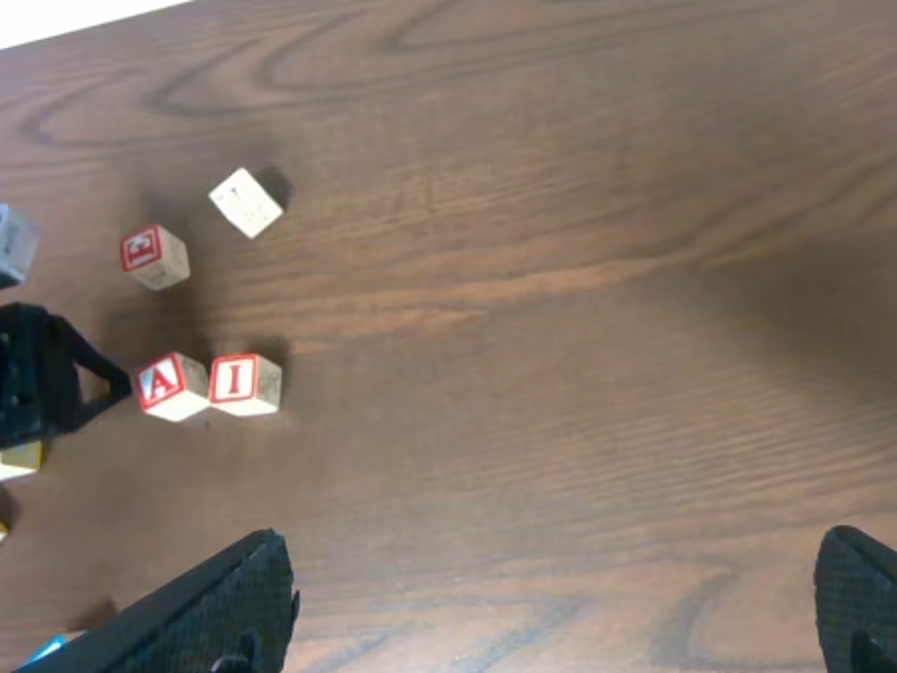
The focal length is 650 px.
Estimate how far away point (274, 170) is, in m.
0.483
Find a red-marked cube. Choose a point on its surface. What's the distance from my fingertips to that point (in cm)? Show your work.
Where the fingertips would meet: pixel (543, 578), depth ≈ 9.5 cm
Red-marked cube: pixel (154, 256), depth ≈ 43.7 cm
Forward = object depth - fingertip depth = 43.7 - 9.5 = 34.2 cm
Right of the fingertips ≈ -26.4 cm
Down from the fingertips ≈ -9.2 cm
Straight-line distance = sqrt(forward^2 + right^2 + down^2) = sqrt(34.2^2 + (-26.4)^2 + (-9.2)^2) = 44.2 cm
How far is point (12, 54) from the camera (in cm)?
56.5
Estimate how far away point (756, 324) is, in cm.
39.5
